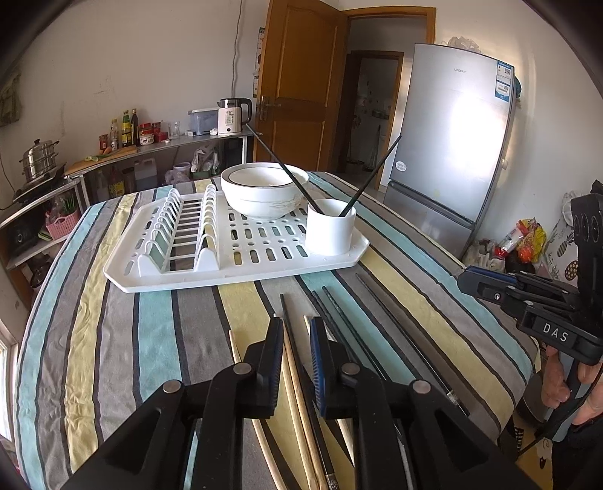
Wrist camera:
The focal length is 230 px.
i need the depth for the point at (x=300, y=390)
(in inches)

6.9 inches

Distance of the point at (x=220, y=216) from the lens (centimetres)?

39.6 centimetres

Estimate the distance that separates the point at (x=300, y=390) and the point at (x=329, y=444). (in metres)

0.055 metres

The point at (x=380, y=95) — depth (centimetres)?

281.9 centimetres

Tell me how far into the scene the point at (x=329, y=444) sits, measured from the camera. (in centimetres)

14.1 centimetres

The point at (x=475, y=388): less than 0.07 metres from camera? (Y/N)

N

